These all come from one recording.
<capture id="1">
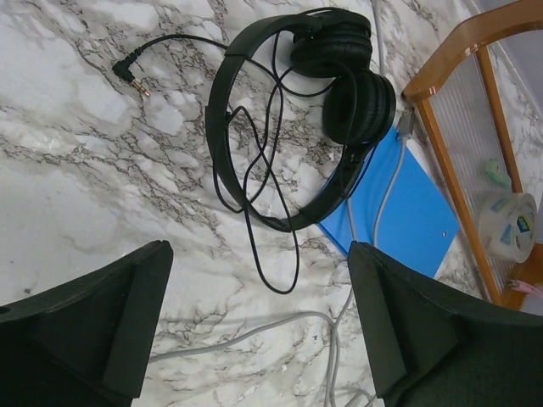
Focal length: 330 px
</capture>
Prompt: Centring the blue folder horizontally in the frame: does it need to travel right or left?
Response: left

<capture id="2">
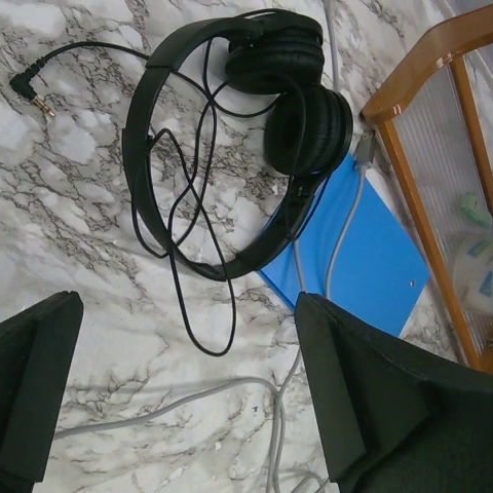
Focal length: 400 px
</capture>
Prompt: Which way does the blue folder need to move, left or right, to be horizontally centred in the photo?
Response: left

